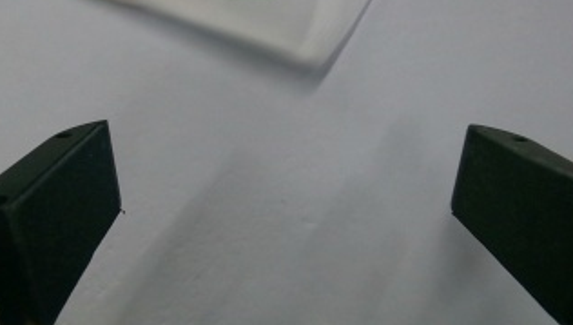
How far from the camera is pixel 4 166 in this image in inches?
5.30

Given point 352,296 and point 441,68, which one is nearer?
point 352,296

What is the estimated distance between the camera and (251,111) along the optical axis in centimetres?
13.6

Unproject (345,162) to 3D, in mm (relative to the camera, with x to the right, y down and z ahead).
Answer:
(19, 0, 128)

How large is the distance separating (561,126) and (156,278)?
13.3 centimetres

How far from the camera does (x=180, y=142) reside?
134 mm

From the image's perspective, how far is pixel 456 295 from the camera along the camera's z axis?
11.3 centimetres

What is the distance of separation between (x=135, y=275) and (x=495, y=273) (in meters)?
0.10

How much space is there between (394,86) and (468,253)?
58mm

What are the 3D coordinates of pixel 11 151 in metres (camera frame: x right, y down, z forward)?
(-0.101, -0.004, 0.137)

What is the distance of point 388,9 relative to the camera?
0.15m

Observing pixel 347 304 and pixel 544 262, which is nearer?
pixel 544 262

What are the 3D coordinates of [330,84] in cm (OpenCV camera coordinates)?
(1.5, -2.7, 13.8)

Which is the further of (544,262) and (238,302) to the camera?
(238,302)

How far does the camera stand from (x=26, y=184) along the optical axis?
0.209ft

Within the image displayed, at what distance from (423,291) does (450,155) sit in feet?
0.14

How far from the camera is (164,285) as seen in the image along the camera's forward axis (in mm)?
117

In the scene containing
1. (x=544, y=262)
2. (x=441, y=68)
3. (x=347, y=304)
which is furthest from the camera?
(x=441, y=68)

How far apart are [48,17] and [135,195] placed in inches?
3.71

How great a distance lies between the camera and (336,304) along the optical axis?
11.3 cm

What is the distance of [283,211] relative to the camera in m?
0.12

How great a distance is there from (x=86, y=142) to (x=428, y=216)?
3.75 inches

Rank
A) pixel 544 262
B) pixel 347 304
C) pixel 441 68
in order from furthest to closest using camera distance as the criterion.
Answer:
pixel 441 68, pixel 347 304, pixel 544 262
